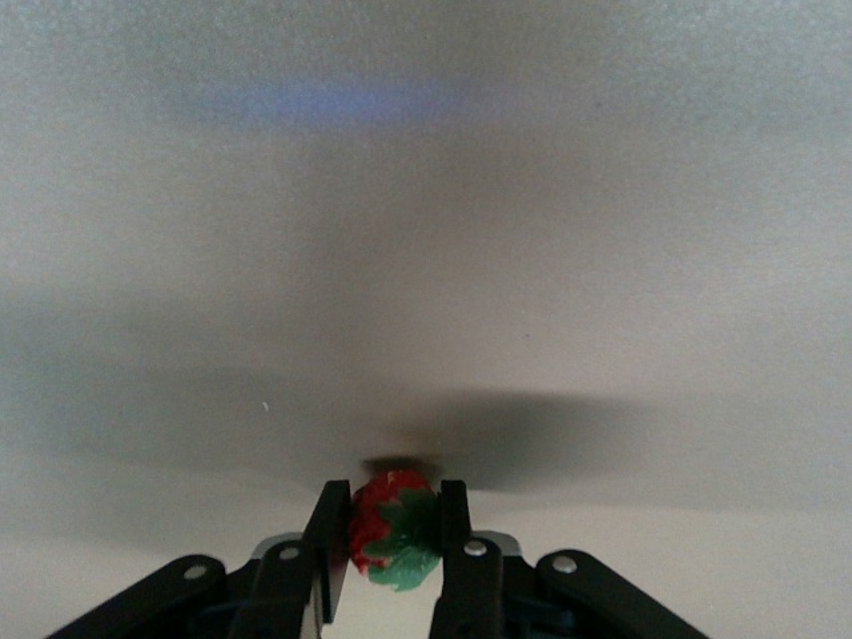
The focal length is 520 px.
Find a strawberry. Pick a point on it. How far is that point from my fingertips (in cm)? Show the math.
Where the fingertips would meet: pixel (395, 509), depth: about 16.4 cm
Strawberry: pixel (394, 551), depth: about 13.9 cm
Forward = object depth - fingertip depth = 13.9 - 16.4 = -2.5 cm
Right of the fingertips: about 0.1 cm
Down from the fingertips: about 0.3 cm
Straight-line distance = sqrt(forward^2 + right^2 + down^2) = sqrt((-2.5)^2 + 0.1^2 + 0.3^2) = 2.5 cm
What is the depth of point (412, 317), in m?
0.130
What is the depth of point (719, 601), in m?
0.178
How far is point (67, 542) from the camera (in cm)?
22.0
